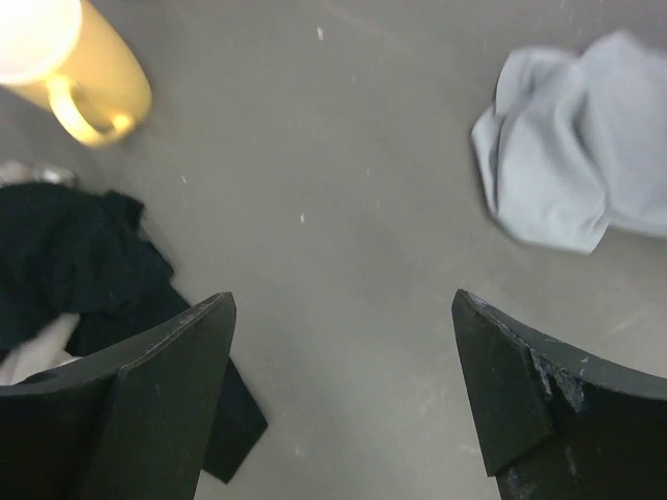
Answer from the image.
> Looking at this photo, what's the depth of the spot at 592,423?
6.5 cm
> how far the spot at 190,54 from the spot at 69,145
13.3 cm
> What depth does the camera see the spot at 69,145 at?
35.4 cm
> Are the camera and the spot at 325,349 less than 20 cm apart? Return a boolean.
false
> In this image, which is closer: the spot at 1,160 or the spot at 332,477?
the spot at 332,477
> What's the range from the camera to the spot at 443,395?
29.5 cm
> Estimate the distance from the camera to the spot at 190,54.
35.3 cm
